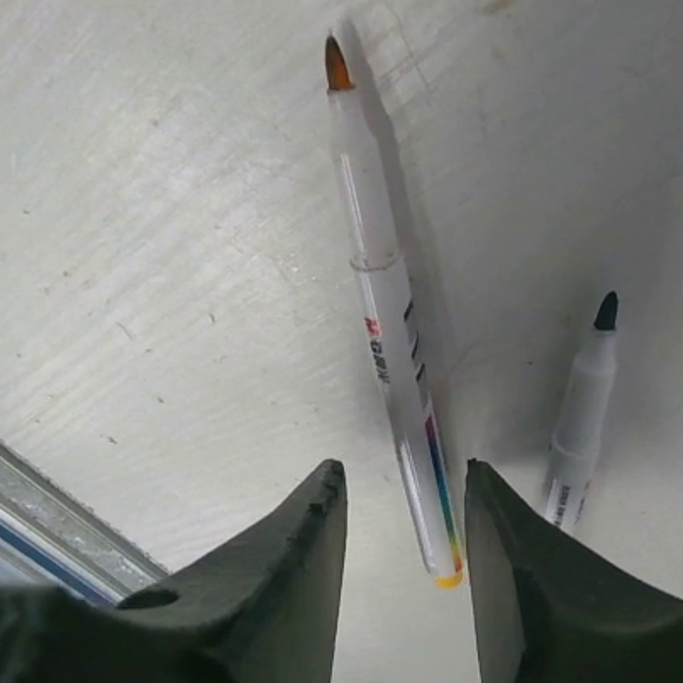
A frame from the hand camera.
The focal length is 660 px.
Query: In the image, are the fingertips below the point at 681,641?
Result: No.
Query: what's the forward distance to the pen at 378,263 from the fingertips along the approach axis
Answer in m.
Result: Estimated 0.011 metres.
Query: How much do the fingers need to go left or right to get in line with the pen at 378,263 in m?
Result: Something like 0.005 metres left.
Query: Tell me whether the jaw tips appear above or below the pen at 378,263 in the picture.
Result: In the picture, the jaw tips are below the pen at 378,263.
